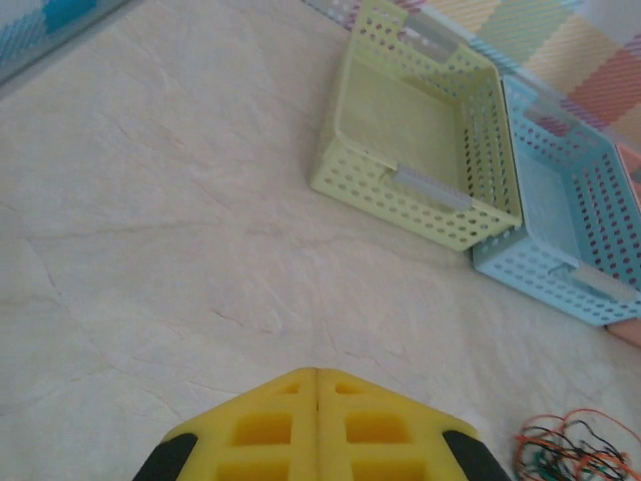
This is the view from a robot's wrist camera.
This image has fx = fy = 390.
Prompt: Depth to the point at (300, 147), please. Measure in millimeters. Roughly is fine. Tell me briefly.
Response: 424 mm or so.

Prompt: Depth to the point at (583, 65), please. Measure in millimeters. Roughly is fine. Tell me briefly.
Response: 564 mm or so.

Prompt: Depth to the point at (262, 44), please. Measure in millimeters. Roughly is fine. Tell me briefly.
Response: 487 mm or so.

